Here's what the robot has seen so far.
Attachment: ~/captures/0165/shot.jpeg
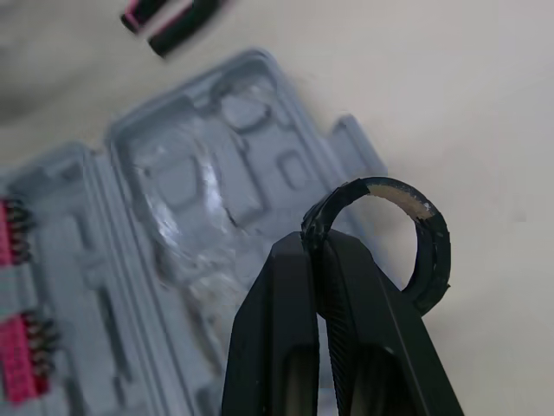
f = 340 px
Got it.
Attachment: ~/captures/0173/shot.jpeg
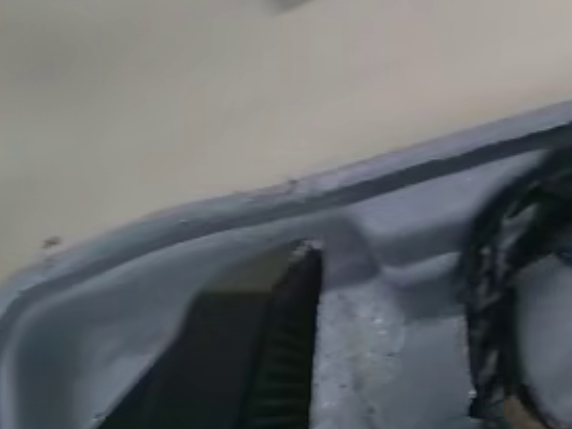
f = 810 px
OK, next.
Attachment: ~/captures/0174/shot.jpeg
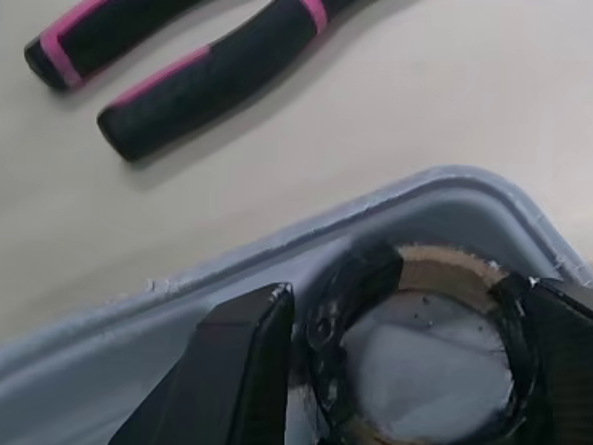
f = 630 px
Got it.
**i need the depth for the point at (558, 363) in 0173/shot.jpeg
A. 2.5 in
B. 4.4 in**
B.

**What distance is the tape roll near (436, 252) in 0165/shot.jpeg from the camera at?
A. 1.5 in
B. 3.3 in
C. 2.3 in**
B.

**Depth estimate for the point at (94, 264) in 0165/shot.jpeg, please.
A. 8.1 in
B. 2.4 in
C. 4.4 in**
A.

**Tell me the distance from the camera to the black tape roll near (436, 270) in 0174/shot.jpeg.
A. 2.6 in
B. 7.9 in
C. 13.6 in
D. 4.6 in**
D.

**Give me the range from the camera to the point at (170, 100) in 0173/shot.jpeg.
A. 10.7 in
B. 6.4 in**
B.

